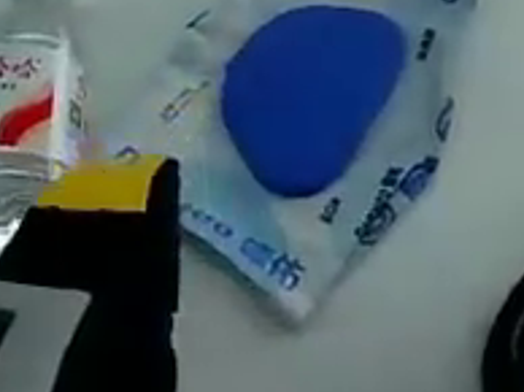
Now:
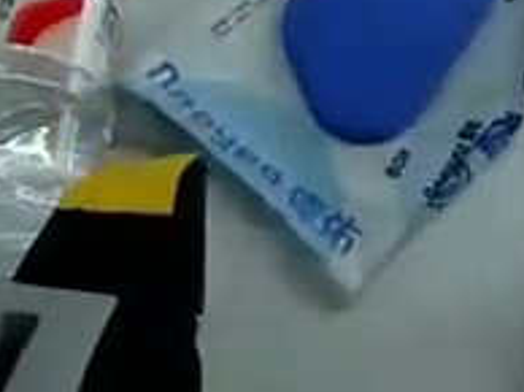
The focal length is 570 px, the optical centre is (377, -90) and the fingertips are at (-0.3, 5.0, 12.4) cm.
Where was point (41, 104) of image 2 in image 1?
[30, 190]
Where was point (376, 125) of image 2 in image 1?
[309, 180]
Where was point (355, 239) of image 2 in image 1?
[300, 276]
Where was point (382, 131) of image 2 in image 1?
[314, 184]
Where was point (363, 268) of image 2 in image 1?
[310, 300]
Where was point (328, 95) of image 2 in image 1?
[265, 159]
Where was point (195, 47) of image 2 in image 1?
[149, 131]
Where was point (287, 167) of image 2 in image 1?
[237, 222]
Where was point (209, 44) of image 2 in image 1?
[160, 128]
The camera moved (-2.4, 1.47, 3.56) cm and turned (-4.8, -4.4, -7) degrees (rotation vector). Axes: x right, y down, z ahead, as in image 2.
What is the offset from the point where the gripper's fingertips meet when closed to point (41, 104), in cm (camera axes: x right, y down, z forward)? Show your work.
Same point in image 1: (30, 190)
Lens distortion: too large to triangulate
Depth by eye ≈ 13.6 cm
Right of the camera ≈ -9.6 cm
Down from the camera ≈ 5.5 cm
From the fingertips = (right, down, depth) − fingertips = (-9.6, 5.5, 13.6) − (-0.3, 5.0, 12.4) = (-9.3, 0.5, 1.2) cm
If I closed now, would that point be between the fingertips? no
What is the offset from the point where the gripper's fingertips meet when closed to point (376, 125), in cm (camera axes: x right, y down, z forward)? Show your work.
Same point in image 1: (309, 180)
Lens distortion: too large to triangulate
Depth by eye ≈ 19.5 cm
Right of the camera ≈ 0.0 cm
Down from the camera ≈ 7.7 cm
From the fingertips = (right, down, depth) − fingertips = (0.0, 7.7, 19.5) − (-0.3, 5.0, 12.4) = (0.3, 2.7, 7.1) cm
If I closed now, would that point be between the fingertips? no
